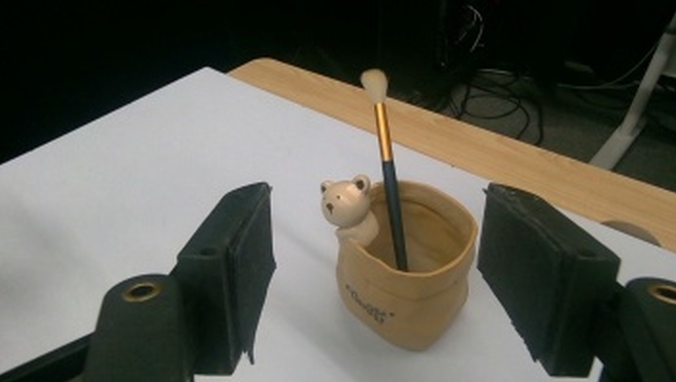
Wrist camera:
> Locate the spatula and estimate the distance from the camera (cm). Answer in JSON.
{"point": null, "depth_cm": null}
> The small bear: less than 28 centimeters from camera? Answer in JSON.
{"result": true}
> What is the distance between the camera and the surface at (313, 233) in cm? Answer in JSON.
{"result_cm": 34.1}
> Is the surface at (417, 240) or is the surface at (304, 215) the farther one from the camera? Answer in JSON.
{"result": "surface at (304, 215)"}
